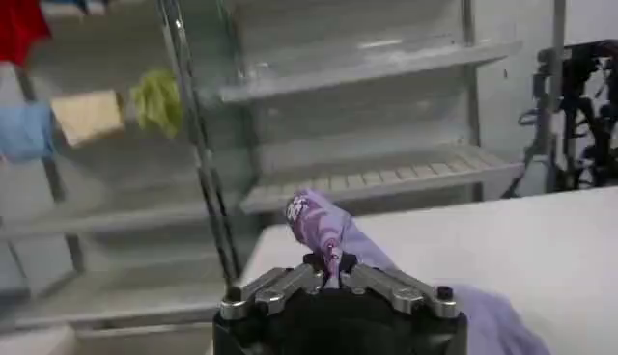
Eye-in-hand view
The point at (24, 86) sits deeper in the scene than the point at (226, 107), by 28.2 centimetres.
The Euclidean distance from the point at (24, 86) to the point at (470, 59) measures 179.1 centimetres.
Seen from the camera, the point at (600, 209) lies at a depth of 52.9 centimetres.
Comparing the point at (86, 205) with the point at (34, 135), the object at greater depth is the point at (86, 205).
